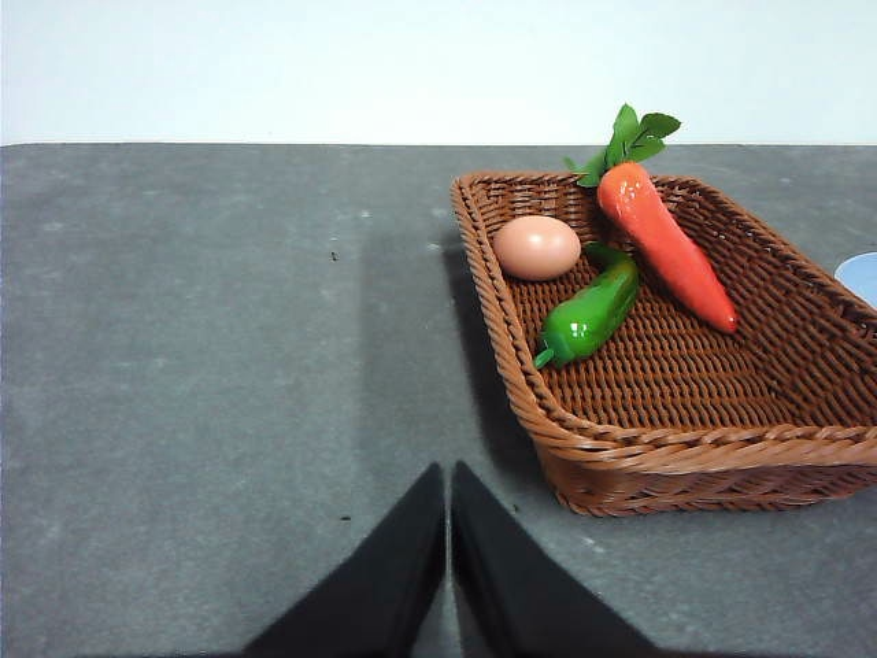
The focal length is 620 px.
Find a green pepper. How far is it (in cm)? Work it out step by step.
Pixel: (589, 311)
Endpoints: (565, 301), (615, 329)
Span in pixels = sqrt((615 - 565)**2 + (329 - 301)**2) = 57 px
Physical span ~ 3.3 cm
Depth = focal length * physical span / span in pixels = 620 * 3.3 / 57 = 35.9 cm
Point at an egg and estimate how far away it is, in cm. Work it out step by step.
Pixel: (537, 246)
Endpoints: (527, 216), (548, 278)
Span in pixels = sqrt((548 - 527)**2 + (278 - 216)**2) = 65 px
Physical span ~ 4.4 cm
Depth = focal length * physical span / span in pixels = 620 * 4.4 / 65 = 42.0 cm
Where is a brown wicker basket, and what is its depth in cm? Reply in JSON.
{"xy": [685, 459], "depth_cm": 21.5}
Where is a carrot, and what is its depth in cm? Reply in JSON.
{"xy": [666, 246], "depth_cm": 40.0}
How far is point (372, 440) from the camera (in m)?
0.302
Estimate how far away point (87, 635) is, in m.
0.214
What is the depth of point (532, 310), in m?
0.396
